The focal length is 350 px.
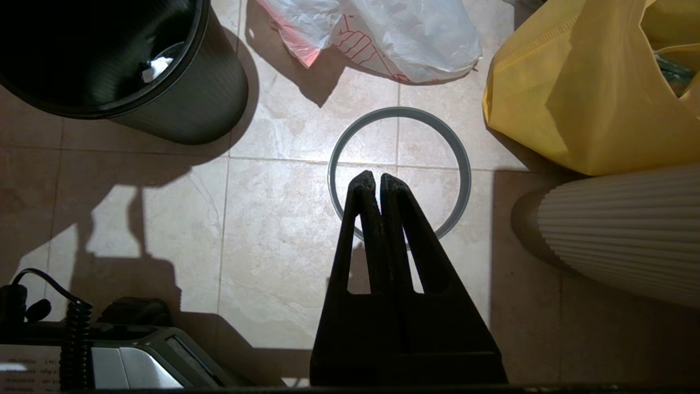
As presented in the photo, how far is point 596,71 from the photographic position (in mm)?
437

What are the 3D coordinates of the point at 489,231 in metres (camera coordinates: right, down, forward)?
(0.252, 0.063, 0.624)

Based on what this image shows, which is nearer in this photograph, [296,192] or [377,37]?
[377,37]

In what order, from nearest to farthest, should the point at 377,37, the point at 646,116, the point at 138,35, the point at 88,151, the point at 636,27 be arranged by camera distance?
the point at 636,27 → the point at 646,116 → the point at 377,37 → the point at 138,35 → the point at 88,151

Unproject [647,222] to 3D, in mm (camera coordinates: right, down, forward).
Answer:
(312, 27, 358)

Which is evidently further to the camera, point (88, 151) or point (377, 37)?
point (88, 151)

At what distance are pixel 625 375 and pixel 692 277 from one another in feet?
1.342

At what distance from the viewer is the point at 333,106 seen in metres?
0.638

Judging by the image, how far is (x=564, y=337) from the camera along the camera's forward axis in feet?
2.011

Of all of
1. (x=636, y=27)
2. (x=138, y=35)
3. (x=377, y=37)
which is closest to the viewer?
(x=636, y=27)

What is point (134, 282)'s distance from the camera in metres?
0.613

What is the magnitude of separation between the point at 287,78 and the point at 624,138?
0.516 metres

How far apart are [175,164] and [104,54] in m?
0.198

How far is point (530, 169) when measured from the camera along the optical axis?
63.2 cm

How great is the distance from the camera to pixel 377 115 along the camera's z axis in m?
0.636

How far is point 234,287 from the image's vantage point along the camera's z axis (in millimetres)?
615

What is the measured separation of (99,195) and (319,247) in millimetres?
405

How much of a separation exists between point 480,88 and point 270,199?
0.433m

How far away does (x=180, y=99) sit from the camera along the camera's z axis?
0.425m

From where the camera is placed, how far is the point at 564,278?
0.622m

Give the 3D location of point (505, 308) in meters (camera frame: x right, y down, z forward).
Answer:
(0.277, 0.199, 0.615)

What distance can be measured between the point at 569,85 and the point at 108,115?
0.575 meters

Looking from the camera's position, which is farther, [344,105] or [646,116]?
[344,105]
